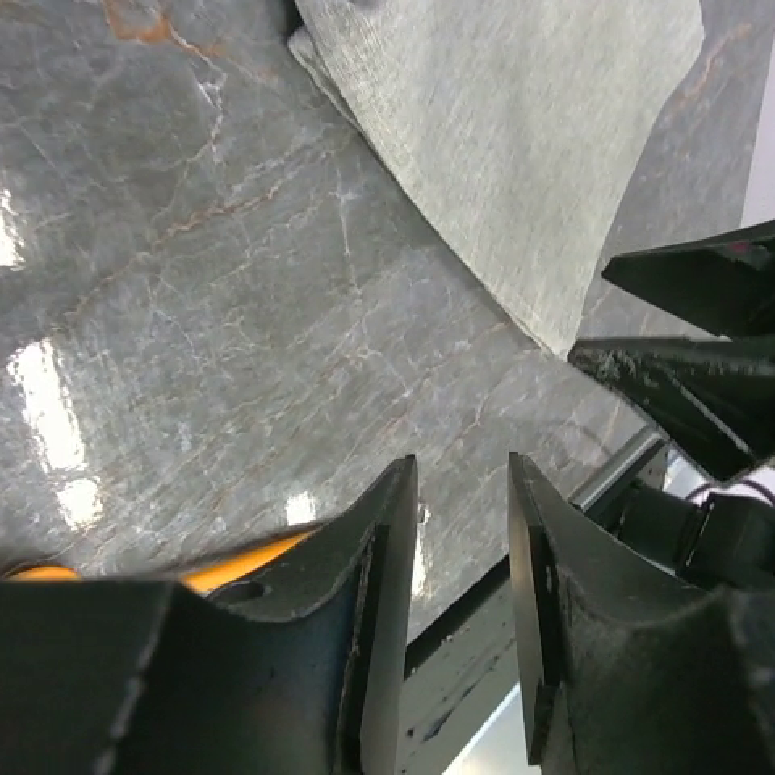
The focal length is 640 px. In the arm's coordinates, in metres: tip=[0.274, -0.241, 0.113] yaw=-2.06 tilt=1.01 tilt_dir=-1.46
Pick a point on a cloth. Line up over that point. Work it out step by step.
Cloth: at (511, 113)
Spot straight below the gripper: (210, 376)
Error right in the image: about 0.168 m
Error up in the image: about 0.084 m
Image right, in the arm's axes = (cos(yaw), sin(yaw)) = (cos(-2.06), sin(-2.06)) = (-0.470, -0.883)
Image up, in the arm's axes = (-sin(yaw), cos(yaw)) = (0.883, -0.470)
Move = error right * image right + error up * image up = 0.168 * (-0.470, -0.883) + 0.084 * (0.883, -0.470) = (-0.005, -0.188) m
Goal = tip + move = (0.274, -0.241) + (-0.005, -0.188) = (0.269, -0.429) m
Length of the move = sqrt((-0.005)^2 + (-0.188)^2) = 0.188 m
Lined up to begin with (within 0.02 m)? 0.188 >= 0.02, so no
